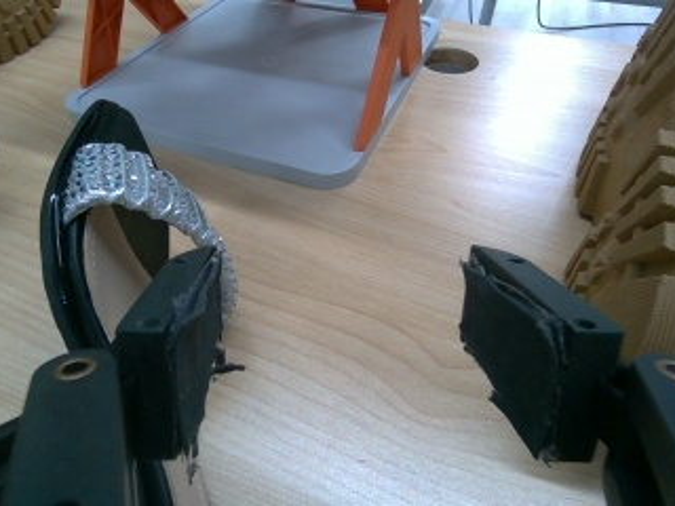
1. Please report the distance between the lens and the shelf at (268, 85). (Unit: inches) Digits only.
14.2
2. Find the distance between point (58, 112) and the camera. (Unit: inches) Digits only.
13.7
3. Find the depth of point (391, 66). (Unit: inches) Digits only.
11.6
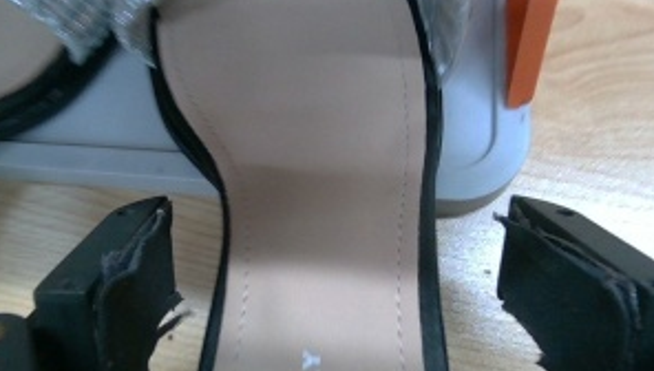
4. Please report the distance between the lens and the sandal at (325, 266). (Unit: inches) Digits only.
4.3
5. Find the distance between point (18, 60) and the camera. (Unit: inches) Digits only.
6.1
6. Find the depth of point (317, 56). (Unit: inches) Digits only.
5.4
